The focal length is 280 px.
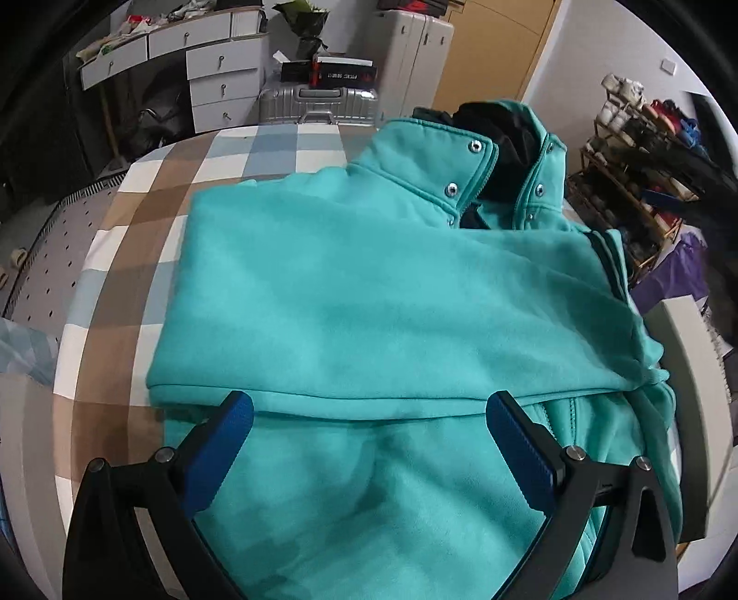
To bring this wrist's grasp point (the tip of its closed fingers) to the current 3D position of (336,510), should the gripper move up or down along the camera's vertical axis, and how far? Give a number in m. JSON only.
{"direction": "down", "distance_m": 0.053}

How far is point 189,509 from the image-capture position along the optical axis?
0.05 meters

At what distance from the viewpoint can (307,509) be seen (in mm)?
103

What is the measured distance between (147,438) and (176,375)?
48mm

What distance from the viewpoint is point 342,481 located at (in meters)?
0.11

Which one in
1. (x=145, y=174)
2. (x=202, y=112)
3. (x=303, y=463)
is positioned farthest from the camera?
(x=202, y=112)

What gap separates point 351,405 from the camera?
4.91 inches

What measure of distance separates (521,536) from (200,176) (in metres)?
0.40

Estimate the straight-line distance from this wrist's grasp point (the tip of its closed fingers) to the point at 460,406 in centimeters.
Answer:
4.9

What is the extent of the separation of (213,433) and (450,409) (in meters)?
0.11

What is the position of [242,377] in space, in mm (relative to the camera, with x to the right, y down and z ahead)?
(-56, 28, 117)

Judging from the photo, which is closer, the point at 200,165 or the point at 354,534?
the point at 354,534

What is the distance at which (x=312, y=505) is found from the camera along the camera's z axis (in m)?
0.10

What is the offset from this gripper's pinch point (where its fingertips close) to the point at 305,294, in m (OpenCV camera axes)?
(-0.034, -0.046, 0.022)

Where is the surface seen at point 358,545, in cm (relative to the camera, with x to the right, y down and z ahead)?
(-0.4, 10.1, 9.4)

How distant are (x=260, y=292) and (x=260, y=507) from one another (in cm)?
11.0

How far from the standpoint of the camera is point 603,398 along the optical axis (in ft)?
0.48

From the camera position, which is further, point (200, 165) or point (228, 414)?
point (200, 165)

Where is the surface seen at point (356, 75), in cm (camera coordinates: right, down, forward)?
(-4.3, -87.2, 75.3)

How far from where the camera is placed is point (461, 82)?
4.258ft

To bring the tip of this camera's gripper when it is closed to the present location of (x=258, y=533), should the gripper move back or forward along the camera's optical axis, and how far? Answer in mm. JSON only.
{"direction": "back", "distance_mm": 39}

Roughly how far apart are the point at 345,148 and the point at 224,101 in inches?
43.80

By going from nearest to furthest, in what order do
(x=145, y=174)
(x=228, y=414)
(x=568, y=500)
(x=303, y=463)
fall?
1. (x=568, y=500)
2. (x=228, y=414)
3. (x=303, y=463)
4. (x=145, y=174)

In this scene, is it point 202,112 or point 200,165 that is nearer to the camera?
point 200,165

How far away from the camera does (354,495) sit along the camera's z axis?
0.11 m

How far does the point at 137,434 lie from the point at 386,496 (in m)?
0.14

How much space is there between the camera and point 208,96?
2.666 ft
